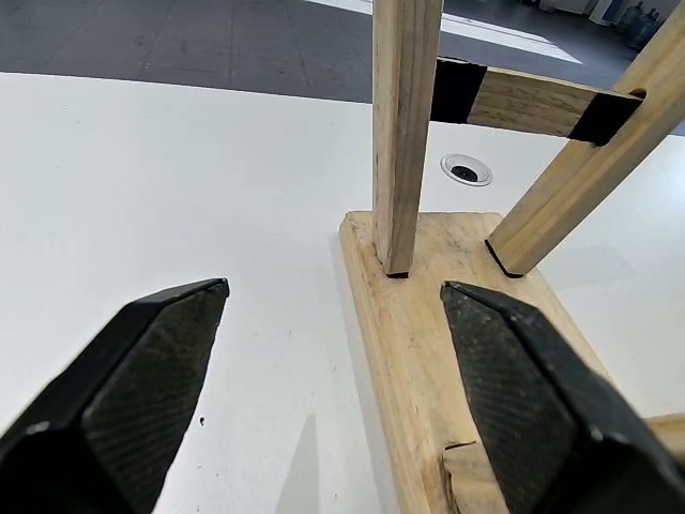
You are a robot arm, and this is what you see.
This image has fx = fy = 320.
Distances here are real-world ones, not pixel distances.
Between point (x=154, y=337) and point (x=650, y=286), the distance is 39 centimetres.
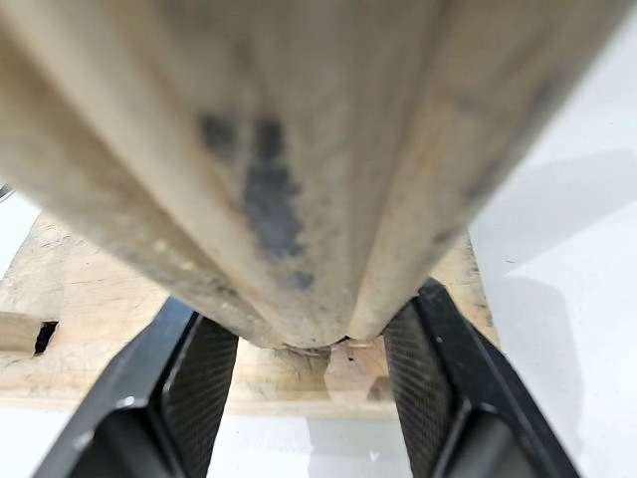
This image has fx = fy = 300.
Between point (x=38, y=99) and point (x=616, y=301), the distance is 16 centimetres.
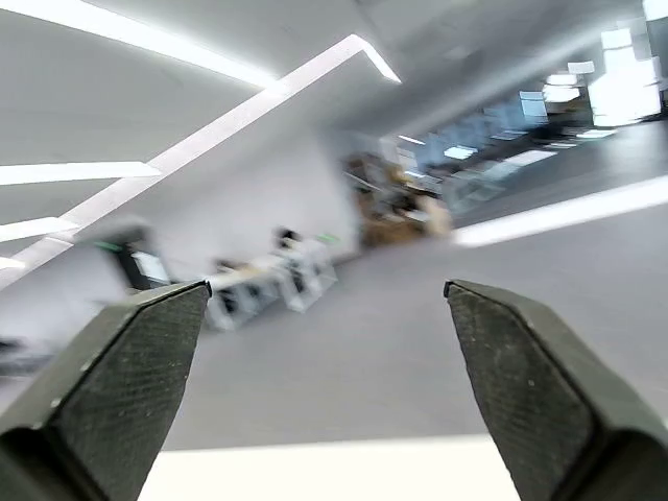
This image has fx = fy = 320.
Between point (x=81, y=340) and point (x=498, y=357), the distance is 9 centimetres.
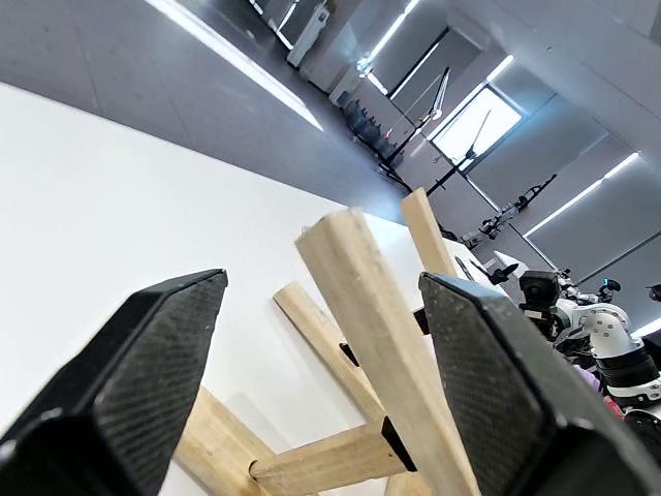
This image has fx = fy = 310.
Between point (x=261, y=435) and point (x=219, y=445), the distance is 5 centimetres.
